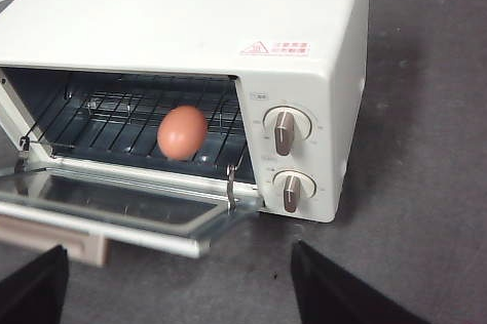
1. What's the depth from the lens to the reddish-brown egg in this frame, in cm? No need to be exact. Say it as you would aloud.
forty-two centimetres
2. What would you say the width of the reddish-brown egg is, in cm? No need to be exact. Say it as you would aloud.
four centimetres
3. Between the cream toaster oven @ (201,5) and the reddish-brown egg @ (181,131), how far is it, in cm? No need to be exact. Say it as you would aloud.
eleven centimetres
